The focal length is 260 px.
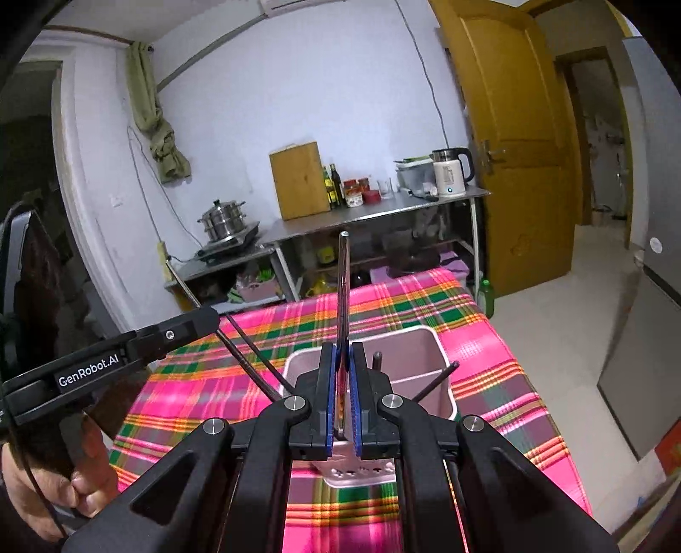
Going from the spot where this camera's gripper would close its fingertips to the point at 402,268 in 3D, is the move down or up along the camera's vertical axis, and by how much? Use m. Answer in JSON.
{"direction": "up", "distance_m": 0.130}

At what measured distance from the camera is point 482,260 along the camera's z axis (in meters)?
1.421

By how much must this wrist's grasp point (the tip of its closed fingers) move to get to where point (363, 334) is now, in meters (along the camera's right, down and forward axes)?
(0.044, 0.053, 0.351)

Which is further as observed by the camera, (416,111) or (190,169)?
(190,169)

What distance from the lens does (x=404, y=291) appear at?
0.578m

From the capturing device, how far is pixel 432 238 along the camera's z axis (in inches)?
59.95

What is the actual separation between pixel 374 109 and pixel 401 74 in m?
0.319

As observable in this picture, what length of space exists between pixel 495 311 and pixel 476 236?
504 millimetres

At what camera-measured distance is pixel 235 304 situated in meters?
1.402

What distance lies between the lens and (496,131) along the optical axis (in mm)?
1025

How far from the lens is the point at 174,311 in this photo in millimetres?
1352

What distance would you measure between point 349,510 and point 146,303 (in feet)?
4.672

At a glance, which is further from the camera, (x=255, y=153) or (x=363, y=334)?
(x=255, y=153)

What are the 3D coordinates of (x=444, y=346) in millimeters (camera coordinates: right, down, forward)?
(170, 98, 391)

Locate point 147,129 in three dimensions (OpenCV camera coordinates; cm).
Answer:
(-123.1, -101.1, 111.4)

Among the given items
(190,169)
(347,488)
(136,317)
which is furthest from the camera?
(190,169)

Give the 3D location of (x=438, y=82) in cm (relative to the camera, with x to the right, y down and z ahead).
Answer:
(63.1, -129.2, 120.0)

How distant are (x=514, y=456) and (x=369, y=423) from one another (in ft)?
0.153

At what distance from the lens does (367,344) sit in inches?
10.15

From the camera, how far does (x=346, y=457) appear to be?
203mm

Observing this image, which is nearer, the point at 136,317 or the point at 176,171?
the point at 136,317

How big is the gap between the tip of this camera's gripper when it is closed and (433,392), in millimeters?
143

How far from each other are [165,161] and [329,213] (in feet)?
3.865

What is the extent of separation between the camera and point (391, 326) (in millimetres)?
482

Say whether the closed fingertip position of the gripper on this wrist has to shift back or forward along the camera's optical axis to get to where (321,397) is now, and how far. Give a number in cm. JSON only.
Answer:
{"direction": "back", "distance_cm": 4.7}

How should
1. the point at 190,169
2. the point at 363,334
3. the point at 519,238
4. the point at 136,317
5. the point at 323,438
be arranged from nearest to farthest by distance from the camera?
the point at 323,438 < the point at 363,334 < the point at 136,317 < the point at 519,238 < the point at 190,169

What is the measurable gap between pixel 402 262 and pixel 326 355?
1.368 m
